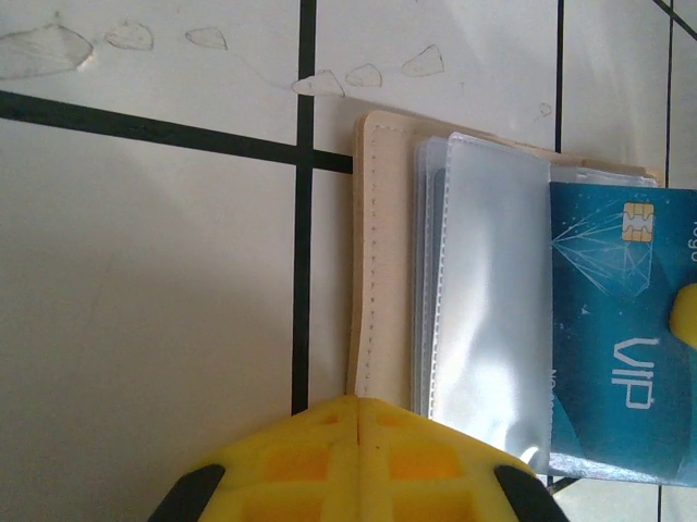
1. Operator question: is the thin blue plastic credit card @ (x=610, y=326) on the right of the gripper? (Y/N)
Y
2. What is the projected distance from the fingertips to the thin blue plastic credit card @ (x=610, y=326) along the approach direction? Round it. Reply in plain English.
Looking down the gripper's axis, the fingertips are behind the thin blue plastic credit card @ (x=610, y=326) by 3 centimetres.
